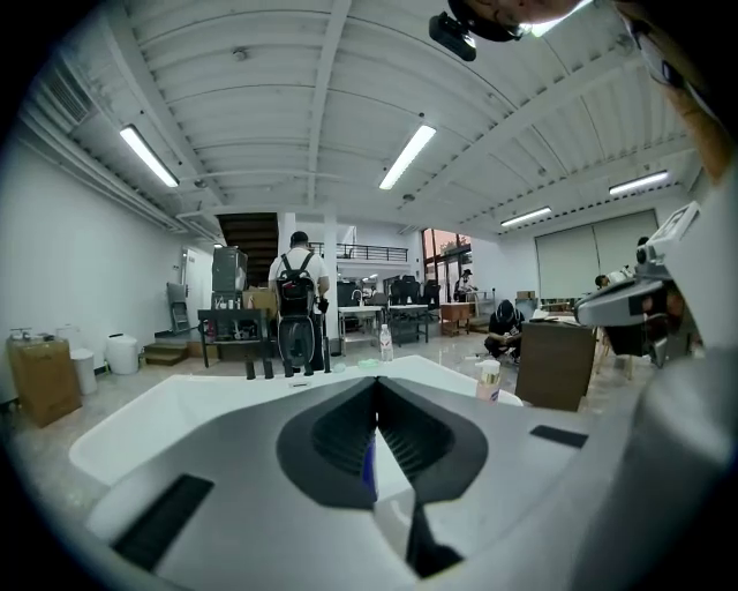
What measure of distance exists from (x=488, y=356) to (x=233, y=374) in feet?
11.848

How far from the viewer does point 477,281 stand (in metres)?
5.293

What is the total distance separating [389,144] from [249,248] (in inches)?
138.35

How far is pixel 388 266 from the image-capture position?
5.196 meters

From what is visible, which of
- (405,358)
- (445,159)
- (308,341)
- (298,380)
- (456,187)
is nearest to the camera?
(298,380)

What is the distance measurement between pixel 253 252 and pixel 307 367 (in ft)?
12.655

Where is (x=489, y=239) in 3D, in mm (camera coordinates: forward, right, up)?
(4625, 3598, 1658)

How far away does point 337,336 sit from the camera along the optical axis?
2920 millimetres

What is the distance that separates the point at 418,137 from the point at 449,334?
371.6 cm

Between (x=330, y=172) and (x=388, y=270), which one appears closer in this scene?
(x=330, y=172)

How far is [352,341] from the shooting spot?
2.798 meters

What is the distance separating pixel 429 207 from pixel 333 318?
2946 millimetres

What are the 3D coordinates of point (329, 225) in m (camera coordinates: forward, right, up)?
(2.982, -0.769, 1.229)

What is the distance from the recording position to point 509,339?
1.692 m

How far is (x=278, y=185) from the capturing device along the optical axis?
7.762 ft

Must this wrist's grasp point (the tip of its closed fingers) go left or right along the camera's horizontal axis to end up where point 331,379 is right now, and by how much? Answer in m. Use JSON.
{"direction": "left", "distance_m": 0.207}

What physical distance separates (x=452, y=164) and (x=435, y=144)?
43.2 cm

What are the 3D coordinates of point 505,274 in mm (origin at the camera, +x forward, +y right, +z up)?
(4577, 4108, 599)

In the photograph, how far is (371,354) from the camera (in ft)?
9.291

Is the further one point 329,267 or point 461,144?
point 329,267

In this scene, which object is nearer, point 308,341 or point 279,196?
point 308,341

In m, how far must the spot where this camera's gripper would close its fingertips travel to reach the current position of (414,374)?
0.839

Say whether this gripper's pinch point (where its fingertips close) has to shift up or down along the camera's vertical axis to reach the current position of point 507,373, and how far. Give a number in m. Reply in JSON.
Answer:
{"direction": "down", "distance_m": 0.892}

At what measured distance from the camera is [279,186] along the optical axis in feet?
7.847

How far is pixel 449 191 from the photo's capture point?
2.742m

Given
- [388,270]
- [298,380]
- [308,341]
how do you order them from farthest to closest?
[388,270]
[308,341]
[298,380]

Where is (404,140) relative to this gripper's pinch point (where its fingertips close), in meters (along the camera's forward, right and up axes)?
(1.559, 0.378, 1.889)
